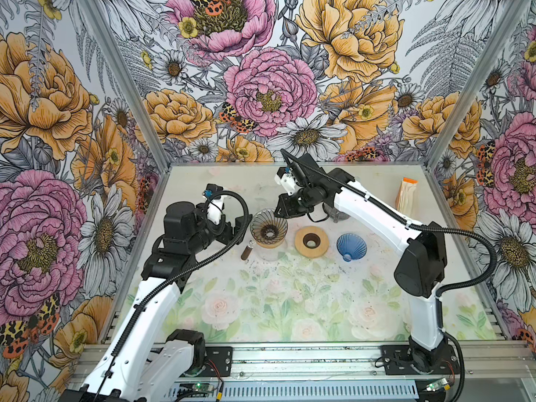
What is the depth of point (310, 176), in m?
0.672
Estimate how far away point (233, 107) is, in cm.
106.5
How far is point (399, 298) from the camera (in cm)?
87.0
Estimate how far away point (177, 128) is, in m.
1.140
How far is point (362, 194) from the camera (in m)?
0.588
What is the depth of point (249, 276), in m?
0.908
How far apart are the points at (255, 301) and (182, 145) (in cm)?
72.4
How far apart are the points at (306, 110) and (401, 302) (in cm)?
74.4
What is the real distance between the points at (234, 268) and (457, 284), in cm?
64.9
